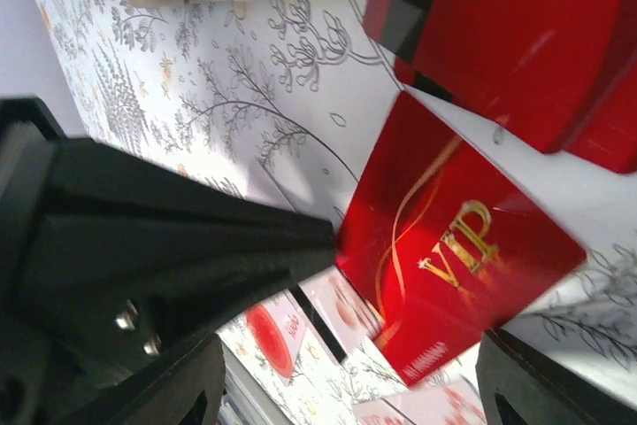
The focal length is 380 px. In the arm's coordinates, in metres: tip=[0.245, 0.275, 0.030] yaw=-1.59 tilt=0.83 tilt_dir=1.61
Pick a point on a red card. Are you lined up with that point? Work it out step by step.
Red card: at (456, 251)
Where the gripper would land, going straight down: (422, 303)
Error right in the picture: about 0.010 m
Error up in the picture: about 0.022 m
Picture right, in the arm's axes = (cos(yaw), sin(yaw)) = (cos(-1.59), sin(-1.59)) = (-0.019, -1.000)
Picture up, in the arm's axes = (-sin(yaw), cos(yaw)) = (1.000, -0.019)
Move = error right * picture right + error up * picture up = 0.010 * (-0.019, -1.000) + 0.022 * (1.000, -0.019) = (0.022, -0.010) m
Goal = tip + move = (0.245, 0.275) + (0.022, -0.010) = (0.267, 0.265) m
Distance to move = sqrt(0.022^2 + (-0.010)^2) = 0.024 m
Lined up (within 0.02 m)? 0.024 >= 0.02, so no
